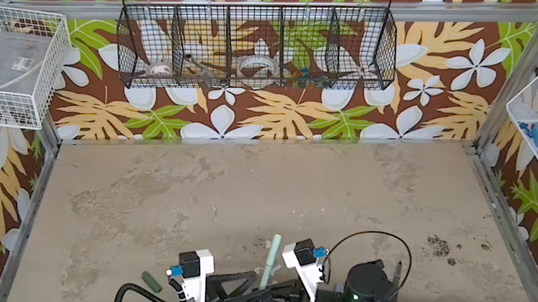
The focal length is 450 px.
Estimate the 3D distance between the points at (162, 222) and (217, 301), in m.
0.432
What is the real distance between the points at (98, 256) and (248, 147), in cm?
47.9
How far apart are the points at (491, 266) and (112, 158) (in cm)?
97.0
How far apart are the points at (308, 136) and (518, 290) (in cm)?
62.6
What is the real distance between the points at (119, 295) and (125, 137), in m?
0.717
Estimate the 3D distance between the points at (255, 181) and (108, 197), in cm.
36.9
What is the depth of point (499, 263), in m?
1.001
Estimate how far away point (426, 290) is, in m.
0.954
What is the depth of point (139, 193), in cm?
112.1
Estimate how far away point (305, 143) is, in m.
1.255
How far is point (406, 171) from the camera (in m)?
1.167
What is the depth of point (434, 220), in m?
1.071
